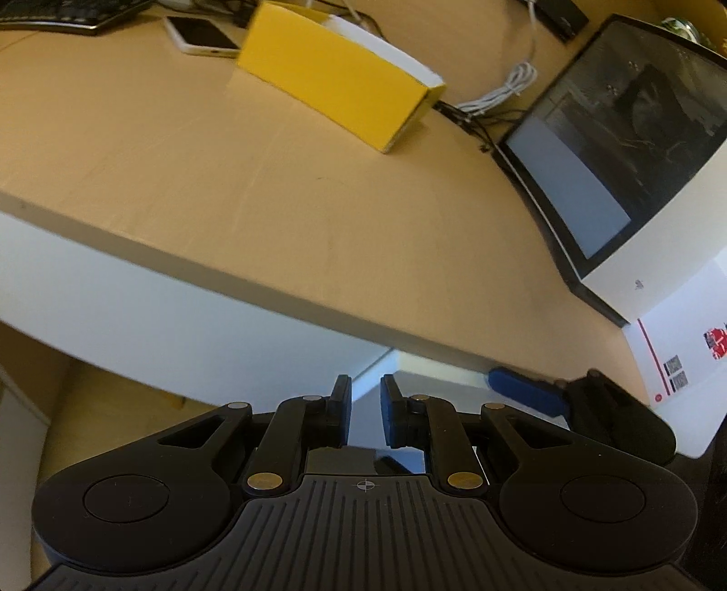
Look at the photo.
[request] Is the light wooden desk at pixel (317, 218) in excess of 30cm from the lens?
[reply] No.
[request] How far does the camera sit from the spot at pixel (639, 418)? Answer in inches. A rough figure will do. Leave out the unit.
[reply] 5
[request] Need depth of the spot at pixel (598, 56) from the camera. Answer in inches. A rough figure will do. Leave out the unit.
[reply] 14
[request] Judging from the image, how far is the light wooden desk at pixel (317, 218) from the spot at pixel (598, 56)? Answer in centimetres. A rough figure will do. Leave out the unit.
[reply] 60
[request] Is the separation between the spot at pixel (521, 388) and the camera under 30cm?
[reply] Yes.
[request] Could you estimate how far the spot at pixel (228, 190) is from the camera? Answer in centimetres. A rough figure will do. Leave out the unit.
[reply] 17
